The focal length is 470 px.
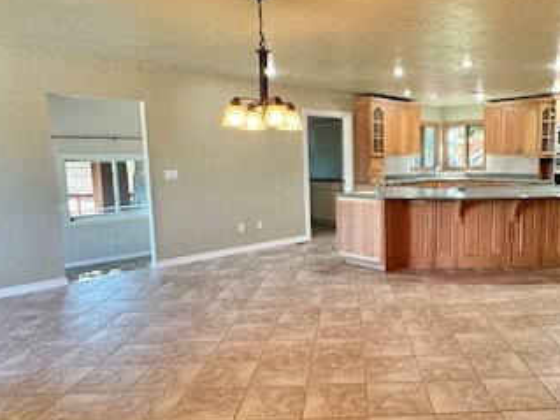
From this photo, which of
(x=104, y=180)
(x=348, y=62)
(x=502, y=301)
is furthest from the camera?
(x=104, y=180)

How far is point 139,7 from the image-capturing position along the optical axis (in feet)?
11.6

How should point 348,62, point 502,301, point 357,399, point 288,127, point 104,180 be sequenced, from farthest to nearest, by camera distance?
1. point 104,180
2. point 348,62
3. point 502,301
4. point 288,127
5. point 357,399

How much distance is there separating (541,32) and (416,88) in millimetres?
3452

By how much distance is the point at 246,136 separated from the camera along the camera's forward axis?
22.1 ft

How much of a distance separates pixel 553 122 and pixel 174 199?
6.09 meters

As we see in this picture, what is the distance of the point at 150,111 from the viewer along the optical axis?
594 cm

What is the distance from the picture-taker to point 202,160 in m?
6.42

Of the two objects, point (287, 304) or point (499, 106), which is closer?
point (287, 304)

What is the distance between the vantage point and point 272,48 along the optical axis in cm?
456

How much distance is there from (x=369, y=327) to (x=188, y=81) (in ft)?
13.2

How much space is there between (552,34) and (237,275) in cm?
404

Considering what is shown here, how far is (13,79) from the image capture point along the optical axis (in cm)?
521

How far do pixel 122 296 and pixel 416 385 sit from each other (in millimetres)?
3334

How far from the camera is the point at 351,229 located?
5620 mm

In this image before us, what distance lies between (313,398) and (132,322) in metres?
2.08

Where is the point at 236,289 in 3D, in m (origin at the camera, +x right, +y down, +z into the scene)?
(-0.39, 0.81, 5.01)

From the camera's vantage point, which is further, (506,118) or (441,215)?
(506,118)

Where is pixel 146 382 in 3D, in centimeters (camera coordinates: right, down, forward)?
(-76, 104, 305)

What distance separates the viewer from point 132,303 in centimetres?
476

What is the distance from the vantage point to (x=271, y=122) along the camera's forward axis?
308 cm

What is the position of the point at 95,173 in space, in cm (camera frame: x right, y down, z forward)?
(-281, -58, 831)

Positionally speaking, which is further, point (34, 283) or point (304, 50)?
point (34, 283)
